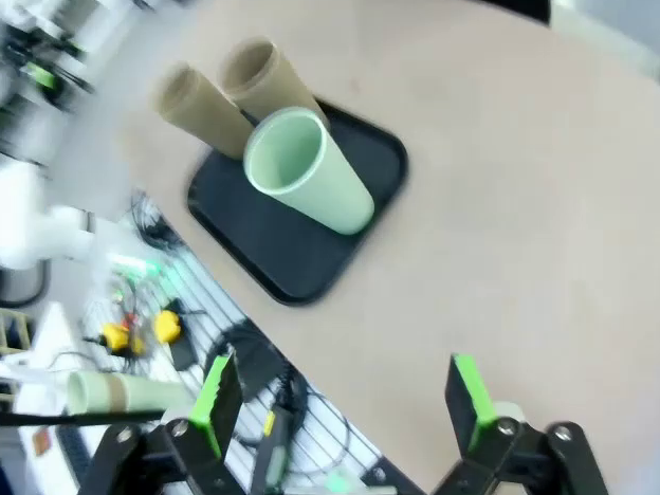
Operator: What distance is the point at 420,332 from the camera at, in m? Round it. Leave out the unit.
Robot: 0.41
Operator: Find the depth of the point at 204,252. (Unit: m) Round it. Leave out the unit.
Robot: 0.59
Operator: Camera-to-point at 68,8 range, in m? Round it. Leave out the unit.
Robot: 2.54
